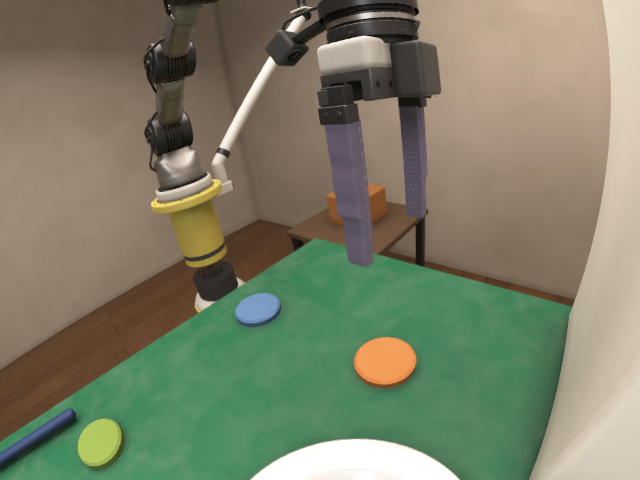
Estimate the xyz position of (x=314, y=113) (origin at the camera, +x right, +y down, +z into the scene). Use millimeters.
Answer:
(-36, -825, 1893)

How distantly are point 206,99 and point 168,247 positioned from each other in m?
1.238

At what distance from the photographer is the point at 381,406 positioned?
0.924 feet

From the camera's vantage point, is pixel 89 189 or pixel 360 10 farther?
pixel 89 189

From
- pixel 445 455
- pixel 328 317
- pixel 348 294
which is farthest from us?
pixel 348 294

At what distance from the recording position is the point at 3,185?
119.5 centimetres

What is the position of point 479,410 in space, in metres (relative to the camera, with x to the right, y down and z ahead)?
(0.161, 0.172, 0.248)

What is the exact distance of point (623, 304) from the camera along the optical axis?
11.8 centimetres

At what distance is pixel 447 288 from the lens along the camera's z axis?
1.421 feet

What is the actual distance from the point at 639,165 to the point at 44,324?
2690 mm

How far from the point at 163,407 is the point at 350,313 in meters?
0.282

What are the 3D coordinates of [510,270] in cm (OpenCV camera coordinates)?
(103.4, 16.6, 144.5)

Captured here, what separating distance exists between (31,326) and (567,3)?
353.9 centimetres

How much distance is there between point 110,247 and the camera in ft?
6.187

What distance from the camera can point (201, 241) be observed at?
669 millimetres

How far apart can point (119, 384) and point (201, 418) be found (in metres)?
0.156

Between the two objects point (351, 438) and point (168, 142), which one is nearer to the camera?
point (351, 438)

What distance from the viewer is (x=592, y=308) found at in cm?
19.4

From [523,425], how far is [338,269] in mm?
380

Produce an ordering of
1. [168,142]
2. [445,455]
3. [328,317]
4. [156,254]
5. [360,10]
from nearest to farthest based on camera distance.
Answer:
[360,10], [445,455], [328,317], [168,142], [156,254]

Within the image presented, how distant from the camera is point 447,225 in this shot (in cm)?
161.6

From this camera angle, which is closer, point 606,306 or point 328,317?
point 606,306

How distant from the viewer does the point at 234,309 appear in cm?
47.0
